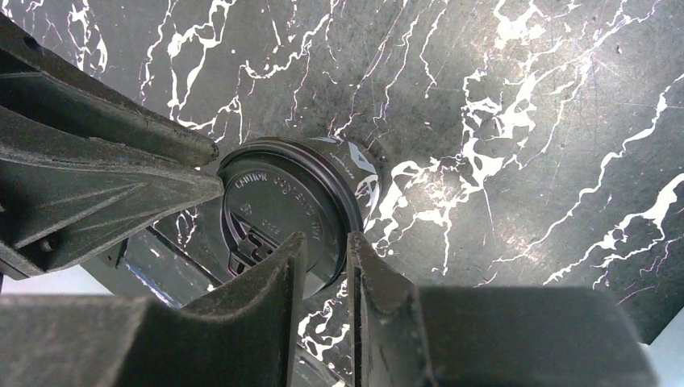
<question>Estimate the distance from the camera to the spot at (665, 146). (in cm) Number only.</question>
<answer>19.4</answer>
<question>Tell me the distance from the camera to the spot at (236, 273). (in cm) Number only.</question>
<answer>19.2</answer>
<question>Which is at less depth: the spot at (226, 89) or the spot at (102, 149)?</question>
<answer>spot at (102, 149)</answer>
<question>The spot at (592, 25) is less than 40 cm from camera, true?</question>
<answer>yes</answer>
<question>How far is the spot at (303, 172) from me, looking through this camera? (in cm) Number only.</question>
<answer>16.3</answer>
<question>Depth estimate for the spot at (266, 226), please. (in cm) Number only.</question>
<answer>17.7</answer>
